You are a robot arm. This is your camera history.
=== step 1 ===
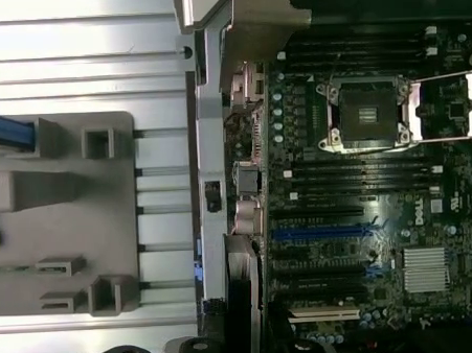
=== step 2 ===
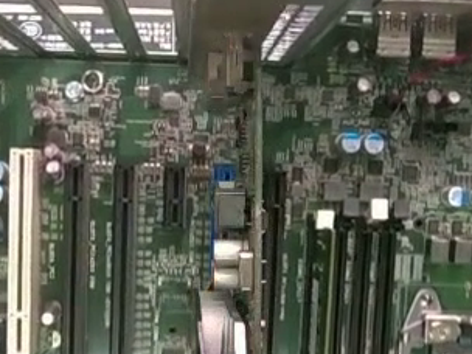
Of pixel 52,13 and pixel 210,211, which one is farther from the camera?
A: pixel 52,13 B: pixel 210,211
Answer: B
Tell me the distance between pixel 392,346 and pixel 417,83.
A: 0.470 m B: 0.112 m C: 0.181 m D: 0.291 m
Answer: B
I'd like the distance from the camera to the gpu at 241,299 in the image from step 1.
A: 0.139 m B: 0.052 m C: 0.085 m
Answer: A
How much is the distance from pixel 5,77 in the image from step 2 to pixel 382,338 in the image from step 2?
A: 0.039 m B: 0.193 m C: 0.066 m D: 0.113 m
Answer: B
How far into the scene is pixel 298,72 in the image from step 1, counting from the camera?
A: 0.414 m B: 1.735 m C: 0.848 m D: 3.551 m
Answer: A
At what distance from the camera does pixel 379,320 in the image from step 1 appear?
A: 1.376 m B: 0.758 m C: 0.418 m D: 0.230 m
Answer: C
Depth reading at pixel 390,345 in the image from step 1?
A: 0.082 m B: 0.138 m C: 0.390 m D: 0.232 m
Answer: C
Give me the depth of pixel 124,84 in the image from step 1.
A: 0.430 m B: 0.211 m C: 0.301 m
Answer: A
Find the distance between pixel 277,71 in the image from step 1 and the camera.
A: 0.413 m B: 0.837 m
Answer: A
